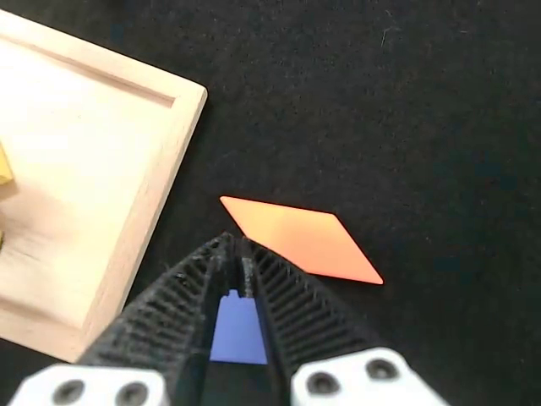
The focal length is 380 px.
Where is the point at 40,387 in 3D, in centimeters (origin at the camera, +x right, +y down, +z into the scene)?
(-4.2, 3.5, 7.1)

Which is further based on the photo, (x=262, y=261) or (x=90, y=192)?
(x=90, y=192)

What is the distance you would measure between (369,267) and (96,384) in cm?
11.4

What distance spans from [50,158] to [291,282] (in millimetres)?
119

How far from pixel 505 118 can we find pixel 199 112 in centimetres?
13.9

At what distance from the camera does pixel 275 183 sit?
16.7 cm

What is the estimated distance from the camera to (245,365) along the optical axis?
0.518ft

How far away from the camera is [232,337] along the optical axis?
15.3 centimetres

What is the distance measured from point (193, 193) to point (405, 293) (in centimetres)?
10.1

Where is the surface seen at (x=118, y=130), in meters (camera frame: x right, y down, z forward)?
(-0.063, -0.028, 0.164)

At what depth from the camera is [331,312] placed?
0.095 m

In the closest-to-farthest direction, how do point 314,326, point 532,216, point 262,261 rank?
point 314,326 → point 262,261 → point 532,216

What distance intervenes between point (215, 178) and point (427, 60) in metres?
0.111

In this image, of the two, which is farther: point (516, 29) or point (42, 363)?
point (516, 29)

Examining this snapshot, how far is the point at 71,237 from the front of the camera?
0.522 ft

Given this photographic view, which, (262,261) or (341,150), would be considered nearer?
(262,261)

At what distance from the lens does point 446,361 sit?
0.537 ft

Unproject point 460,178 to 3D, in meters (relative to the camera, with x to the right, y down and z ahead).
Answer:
(0.087, -0.008, 0.173)

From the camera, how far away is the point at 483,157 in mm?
174

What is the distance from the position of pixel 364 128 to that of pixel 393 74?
2.9cm

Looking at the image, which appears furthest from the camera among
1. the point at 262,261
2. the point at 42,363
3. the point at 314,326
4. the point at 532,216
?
the point at 532,216

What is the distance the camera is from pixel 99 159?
0.534ft

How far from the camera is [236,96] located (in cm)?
17.0
